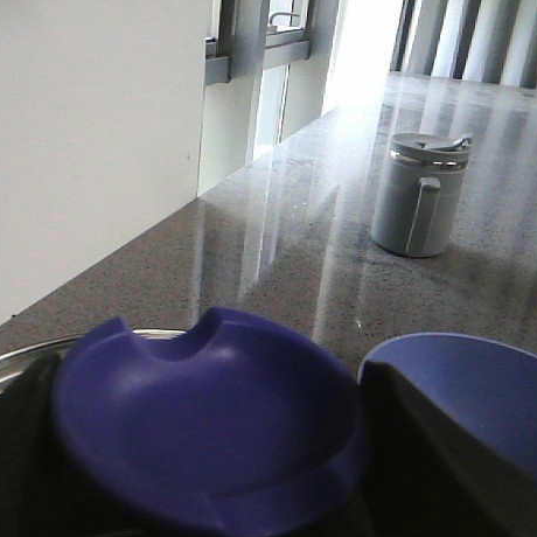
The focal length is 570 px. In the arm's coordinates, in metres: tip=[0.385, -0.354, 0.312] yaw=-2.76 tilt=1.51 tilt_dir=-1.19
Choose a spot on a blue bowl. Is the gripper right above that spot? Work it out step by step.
Blue bowl: at (224, 429)
Going straight down, the gripper lands at: (214, 399)
Offset right in the image ~ 0.001 m
Offset up in the image ~ -0.014 m
Image right, in the arm's axes = (cos(yaw), sin(yaw)) = (cos(-2.76), sin(-2.76)) = (-0.928, -0.372)
Image up, in the arm's axes = (-sin(yaw), cos(yaw)) = (0.372, -0.928)
Move = offset right * image right + offset up * image up = 0.001 * (-0.928, -0.372) + (-0.014) * (0.372, -0.928) = (-0.006, 0.013) m
Goal = tip + move = (0.385, -0.354) + (-0.006, 0.013) = (0.379, -0.341) m
Distance to move = sqrt((-0.006)**2 + 0.013**2) = 0.014 m
Lined up (within 0.02 m)? 0.014 < 0.02, so yes
